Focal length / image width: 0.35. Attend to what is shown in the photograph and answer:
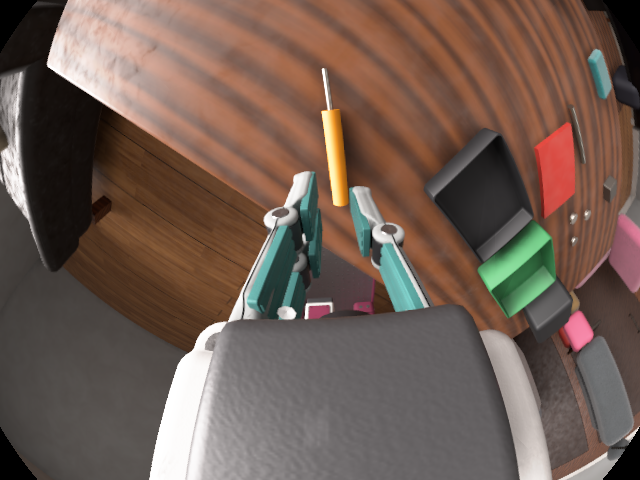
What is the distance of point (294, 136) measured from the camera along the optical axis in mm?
239

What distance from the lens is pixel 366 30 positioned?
0.159 meters

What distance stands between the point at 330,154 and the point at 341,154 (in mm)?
12

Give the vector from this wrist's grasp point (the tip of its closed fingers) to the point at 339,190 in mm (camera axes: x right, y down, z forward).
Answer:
(14, -43, 127)

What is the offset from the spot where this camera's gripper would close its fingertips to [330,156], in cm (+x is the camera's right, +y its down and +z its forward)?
(0.2, -7.8, 10.4)

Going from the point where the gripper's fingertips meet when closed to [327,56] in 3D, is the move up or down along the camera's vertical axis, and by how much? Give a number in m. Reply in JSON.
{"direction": "up", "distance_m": 0.180}

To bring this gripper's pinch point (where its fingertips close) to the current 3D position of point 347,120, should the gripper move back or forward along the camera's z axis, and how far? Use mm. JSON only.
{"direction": "forward", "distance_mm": 94}

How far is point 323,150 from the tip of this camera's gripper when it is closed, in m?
0.148

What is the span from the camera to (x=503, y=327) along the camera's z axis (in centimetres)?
53.1

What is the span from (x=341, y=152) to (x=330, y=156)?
1.3 cm

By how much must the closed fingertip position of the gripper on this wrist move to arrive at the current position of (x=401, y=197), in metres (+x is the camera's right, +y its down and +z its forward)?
(0.100, -0.042, 0.150)

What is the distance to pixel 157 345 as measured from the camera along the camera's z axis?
2344mm

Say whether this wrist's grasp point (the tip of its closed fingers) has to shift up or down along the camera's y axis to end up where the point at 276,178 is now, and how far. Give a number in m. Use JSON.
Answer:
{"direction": "up", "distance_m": 0.063}

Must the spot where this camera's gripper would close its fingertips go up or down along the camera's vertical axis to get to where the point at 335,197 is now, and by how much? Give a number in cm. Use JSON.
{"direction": "up", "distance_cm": 3.6}

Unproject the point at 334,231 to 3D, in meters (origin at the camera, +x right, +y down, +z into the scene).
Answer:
(0.021, -0.012, 0.318)

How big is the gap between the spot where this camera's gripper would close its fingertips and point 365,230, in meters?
0.034

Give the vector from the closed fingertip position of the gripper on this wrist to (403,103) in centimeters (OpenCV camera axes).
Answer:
(8.5, -14.0, 7.7)

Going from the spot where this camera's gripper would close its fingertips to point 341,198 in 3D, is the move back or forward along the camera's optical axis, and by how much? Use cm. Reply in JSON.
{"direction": "forward", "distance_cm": 13.3}

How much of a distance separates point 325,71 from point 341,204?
15.6cm

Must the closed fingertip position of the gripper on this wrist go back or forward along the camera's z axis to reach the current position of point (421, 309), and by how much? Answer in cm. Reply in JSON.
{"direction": "back", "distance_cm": 10.9}
